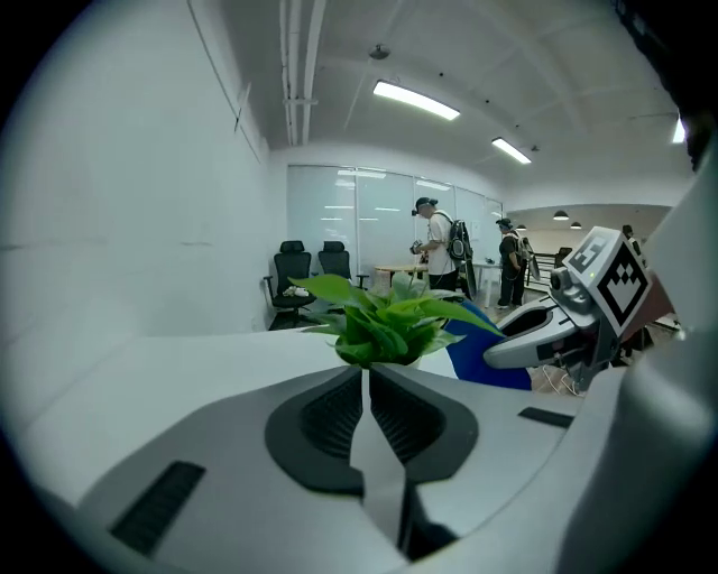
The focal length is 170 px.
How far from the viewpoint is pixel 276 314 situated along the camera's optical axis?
2.359 m

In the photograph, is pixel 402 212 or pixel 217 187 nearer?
pixel 217 187

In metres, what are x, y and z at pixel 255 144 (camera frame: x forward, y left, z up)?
(1.315, 1.120, 1.510)

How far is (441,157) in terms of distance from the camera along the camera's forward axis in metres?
2.673

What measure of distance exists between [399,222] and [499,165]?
135.13 inches

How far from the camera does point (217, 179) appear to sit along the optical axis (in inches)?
30.61

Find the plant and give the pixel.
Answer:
(387, 320)

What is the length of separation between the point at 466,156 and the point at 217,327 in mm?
4786

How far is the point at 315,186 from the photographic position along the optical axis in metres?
2.242

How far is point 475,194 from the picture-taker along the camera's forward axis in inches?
121.75

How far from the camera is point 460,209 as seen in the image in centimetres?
302.1

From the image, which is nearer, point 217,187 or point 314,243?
point 217,187

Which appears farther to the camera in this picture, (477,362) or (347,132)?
(347,132)

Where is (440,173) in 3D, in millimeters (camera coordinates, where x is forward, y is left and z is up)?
(2740, -1525, 2171)

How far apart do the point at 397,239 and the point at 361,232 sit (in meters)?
0.632

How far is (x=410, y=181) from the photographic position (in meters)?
2.619

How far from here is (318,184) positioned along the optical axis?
224.6 centimetres

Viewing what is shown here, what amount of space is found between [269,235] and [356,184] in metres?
1.500
